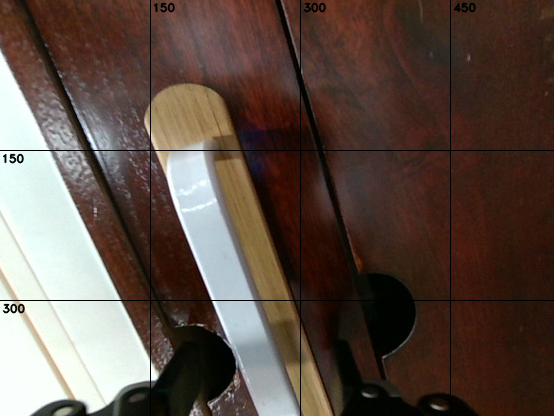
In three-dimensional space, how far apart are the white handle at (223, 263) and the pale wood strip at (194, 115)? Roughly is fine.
0.05 meters
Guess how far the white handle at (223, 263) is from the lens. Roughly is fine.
0.11 meters
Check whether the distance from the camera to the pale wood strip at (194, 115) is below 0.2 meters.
Yes
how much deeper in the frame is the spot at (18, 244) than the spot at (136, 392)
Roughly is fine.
0.04 meters
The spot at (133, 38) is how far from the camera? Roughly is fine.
0.13 meters
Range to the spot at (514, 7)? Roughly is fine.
0.13 meters
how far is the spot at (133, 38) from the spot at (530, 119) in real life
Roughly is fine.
0.15 meters
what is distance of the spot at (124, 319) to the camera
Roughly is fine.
0.16 meters
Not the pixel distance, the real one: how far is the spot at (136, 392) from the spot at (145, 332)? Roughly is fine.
0.05 meters
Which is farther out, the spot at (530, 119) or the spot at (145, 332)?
The spot at (145, 332)
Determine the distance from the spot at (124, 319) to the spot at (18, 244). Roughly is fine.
0.05 meters
